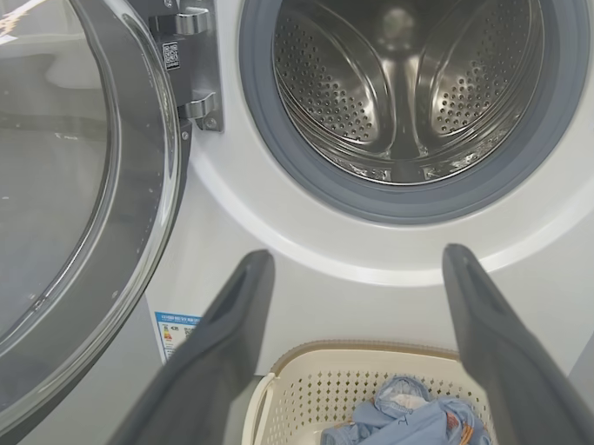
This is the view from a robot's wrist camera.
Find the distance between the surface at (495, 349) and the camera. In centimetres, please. It's about 7.4 centimetres away.
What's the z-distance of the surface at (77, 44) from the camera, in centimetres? Maybe 26.4 centimetres.
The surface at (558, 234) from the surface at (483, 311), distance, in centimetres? It's about 42.6 centimetres.
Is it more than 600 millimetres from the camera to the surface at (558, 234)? No
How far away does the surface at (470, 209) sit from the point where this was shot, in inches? 17.6 inches or so.
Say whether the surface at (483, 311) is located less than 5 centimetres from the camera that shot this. No
